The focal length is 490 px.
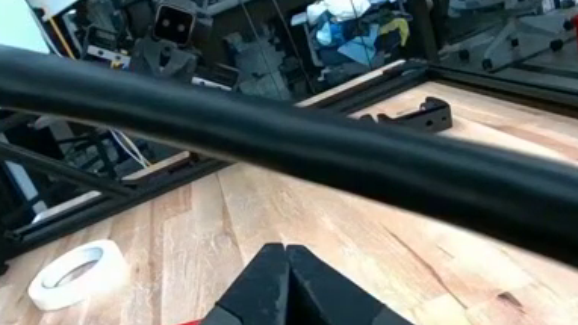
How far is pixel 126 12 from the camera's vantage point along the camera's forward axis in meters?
0.592

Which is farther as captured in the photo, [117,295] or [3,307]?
[3,307]

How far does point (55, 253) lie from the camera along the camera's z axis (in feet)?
2.223

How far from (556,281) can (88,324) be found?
40.4 cm

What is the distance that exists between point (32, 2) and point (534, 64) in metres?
3.163

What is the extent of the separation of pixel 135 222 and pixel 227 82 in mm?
241

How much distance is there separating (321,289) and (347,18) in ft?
10.296

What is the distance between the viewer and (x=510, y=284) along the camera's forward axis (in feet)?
1.101

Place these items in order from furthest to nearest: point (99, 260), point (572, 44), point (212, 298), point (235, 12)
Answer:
point (572, 44), point (235, 12), point (99, 260), point (212, 298)

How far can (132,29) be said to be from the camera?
1.969ft

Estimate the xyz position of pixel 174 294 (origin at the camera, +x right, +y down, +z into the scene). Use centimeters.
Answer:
(-11.1, 12.8, 46.3)

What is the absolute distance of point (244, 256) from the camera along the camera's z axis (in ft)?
1.594

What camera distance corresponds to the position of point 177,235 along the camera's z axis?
58.7 centimetres

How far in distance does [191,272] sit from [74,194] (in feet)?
1.507

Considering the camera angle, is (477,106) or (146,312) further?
(477,106)

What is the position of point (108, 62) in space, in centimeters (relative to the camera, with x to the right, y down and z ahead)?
(-20.2, -11.1, 53.4)

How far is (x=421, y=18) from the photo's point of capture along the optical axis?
256.0 cm

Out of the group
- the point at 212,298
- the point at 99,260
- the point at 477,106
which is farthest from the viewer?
the point at 477,106

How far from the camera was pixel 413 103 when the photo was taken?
2.381ft

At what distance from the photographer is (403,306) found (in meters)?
0.349

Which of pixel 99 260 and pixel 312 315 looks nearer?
pixel 312 315

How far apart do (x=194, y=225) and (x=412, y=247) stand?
284mm

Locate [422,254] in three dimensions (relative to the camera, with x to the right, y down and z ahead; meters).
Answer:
(0.104, 0.073, 0.397)
